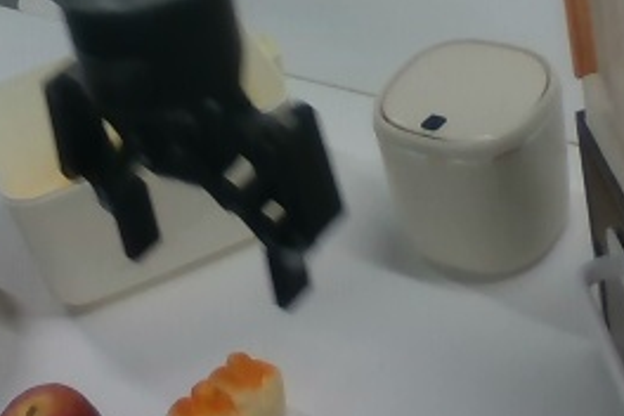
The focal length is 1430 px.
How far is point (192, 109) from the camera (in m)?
0.621
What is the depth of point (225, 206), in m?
0.633
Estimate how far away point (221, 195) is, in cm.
63.0
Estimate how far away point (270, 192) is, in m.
0.649
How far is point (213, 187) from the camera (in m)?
0.631
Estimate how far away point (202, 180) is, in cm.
63.3
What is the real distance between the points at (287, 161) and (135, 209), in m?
0.129
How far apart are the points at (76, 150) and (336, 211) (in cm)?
13.6
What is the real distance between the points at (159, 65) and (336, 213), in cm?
10.7
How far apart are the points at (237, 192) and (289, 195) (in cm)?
2.9
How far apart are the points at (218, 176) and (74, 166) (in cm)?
9.8
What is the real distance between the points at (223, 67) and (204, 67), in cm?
1.1
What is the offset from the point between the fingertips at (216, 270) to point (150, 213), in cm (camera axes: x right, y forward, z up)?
-3.3, 2.1, 2.5
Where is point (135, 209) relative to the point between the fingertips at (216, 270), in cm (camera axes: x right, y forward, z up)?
-4.0, 1.1, 2.8
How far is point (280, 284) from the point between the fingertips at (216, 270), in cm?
5.2
